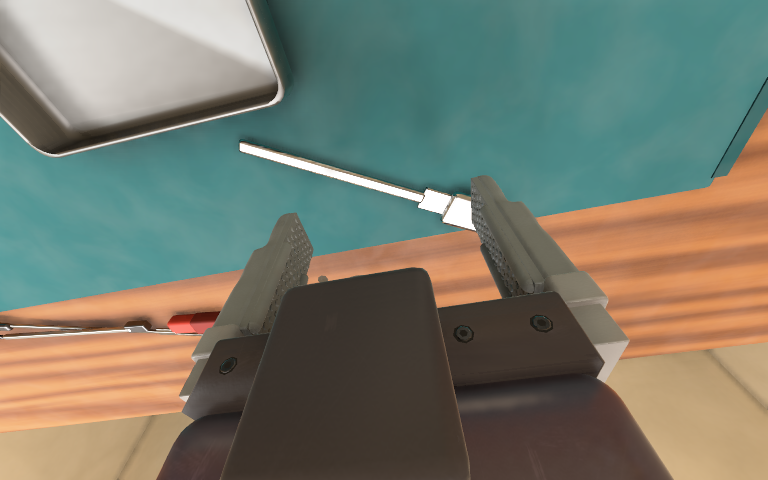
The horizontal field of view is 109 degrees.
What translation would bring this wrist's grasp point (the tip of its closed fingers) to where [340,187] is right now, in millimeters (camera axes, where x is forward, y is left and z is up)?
(45, 32, 25)

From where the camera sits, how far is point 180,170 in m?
0.192

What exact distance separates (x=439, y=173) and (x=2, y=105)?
244 mm

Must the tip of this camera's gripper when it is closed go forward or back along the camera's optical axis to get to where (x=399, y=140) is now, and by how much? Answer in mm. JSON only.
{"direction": "forward", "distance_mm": 25}

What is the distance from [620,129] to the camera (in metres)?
0.181

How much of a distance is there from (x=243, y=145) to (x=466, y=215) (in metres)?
0.160

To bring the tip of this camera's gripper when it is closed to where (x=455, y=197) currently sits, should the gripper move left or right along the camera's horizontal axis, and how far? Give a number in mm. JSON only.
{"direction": "right", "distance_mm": 50}

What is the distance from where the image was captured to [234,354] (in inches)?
2.96

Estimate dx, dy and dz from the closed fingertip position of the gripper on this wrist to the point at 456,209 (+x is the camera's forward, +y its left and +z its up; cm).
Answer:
(4.7, -5.2, 0.9)

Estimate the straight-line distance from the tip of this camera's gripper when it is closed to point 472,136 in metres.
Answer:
0.082

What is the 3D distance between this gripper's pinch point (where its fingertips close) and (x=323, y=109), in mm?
77

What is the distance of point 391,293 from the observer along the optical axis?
5.2 centimetres

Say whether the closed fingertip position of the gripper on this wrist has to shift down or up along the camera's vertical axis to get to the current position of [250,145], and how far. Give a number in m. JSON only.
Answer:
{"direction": "up", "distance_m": 0.047}

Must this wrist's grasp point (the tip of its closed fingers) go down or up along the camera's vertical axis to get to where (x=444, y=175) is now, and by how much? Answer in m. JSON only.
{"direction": "up", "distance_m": 0.033}

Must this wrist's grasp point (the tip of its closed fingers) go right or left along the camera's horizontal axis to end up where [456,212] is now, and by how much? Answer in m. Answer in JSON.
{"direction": "right", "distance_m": 0.053}

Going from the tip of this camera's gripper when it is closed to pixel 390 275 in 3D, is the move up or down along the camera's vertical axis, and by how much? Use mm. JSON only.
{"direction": "down", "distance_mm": 20}

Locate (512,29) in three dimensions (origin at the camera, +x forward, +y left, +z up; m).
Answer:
(0.147, -0.068, 0.112)

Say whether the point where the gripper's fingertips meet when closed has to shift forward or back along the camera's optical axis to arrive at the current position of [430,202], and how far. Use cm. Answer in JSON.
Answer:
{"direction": "forward", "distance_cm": 4.9}

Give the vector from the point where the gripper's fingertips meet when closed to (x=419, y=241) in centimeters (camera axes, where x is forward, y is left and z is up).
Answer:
(8.5, -3.0, -1.5)
